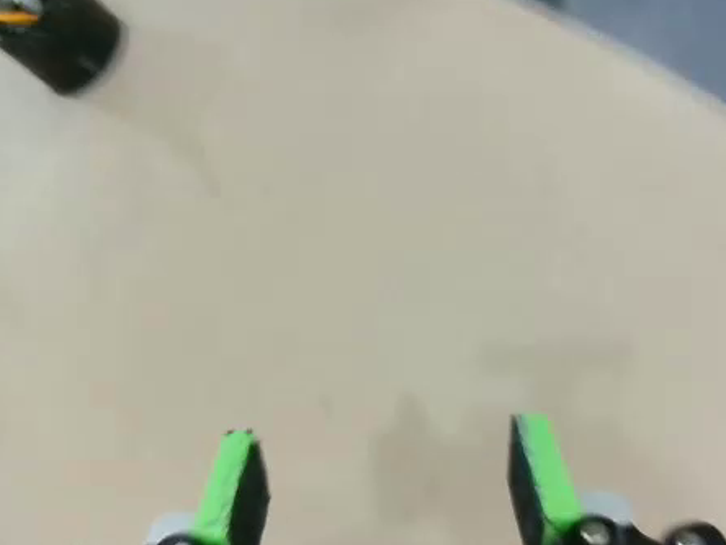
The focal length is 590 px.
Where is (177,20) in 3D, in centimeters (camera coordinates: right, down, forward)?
(-14.6, -20.1, 42.6)

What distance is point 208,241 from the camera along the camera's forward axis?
38.0 centimetres

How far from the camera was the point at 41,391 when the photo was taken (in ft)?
1.258

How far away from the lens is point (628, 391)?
315 millimetres

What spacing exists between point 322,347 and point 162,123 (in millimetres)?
203

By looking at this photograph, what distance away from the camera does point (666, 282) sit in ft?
1.060

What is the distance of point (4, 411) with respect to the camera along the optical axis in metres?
0.387

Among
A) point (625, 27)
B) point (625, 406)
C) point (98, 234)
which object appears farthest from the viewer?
point (625, 27)

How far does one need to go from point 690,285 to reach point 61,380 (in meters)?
0.424

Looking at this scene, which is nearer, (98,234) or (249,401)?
(249,401)

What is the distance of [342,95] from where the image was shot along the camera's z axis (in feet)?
1.262

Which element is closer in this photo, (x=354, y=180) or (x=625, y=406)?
(x=625, y=406)

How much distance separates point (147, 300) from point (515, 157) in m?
0.255

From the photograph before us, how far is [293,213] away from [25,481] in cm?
28.3

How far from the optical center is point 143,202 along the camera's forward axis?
39.6 cm

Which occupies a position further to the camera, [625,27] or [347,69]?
[625,27]

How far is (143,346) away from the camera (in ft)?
1.229

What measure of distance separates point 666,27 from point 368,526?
142.5 centimetres

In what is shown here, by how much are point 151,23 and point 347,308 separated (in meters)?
0.286

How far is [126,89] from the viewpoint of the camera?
0.420 metres

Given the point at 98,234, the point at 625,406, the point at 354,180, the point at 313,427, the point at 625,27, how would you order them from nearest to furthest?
the point at 625,406, the point at 313,427, the point at 354,180, the point at 98,234, the point at 625,27

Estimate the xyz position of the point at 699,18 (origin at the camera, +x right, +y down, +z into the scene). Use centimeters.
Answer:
(84.8, -66.6, 125.3)

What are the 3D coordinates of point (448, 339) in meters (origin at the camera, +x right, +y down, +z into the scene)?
(0.050, 0.039, 0.340)
